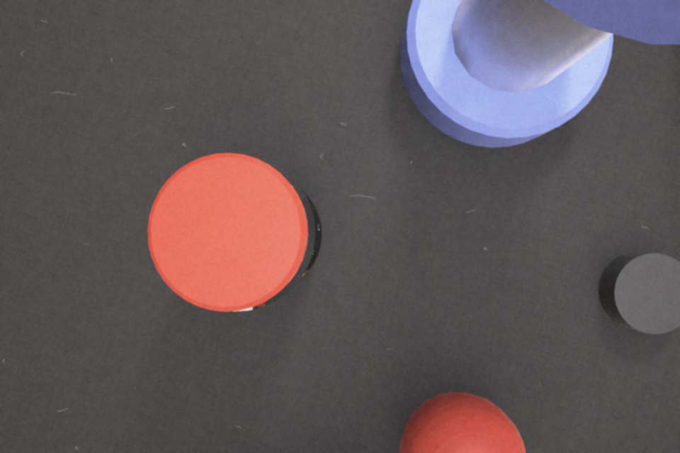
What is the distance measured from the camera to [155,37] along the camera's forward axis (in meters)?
0.29

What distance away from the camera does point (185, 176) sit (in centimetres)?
18.6

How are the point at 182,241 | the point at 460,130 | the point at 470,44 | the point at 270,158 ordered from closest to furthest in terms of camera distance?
the point at 182,241 → the point at 470,44 → the point at 460,130 → the point at 270,158

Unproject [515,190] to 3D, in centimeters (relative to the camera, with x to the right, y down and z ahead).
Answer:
(10.3, -2.2, 28.6)

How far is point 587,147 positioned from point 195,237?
23.1 centimetres

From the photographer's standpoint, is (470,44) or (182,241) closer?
(182,241)

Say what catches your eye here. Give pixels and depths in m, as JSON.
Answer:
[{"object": "cap", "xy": [642, 291], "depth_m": 0.267}]

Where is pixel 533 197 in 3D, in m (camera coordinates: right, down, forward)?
(0.114, -0.017, 0.286)

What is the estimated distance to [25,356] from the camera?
0.28 metres

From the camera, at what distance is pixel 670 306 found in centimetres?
26.7

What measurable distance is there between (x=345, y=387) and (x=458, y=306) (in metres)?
0.08

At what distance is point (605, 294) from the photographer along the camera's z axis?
0.906ft

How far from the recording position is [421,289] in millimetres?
285

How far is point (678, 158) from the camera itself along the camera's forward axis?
0.29 meters

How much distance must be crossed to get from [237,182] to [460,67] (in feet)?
0.45

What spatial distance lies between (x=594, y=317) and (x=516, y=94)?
13.9 centimetres

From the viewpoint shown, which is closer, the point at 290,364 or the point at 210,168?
the point at 210,168

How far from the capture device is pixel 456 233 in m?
0.28
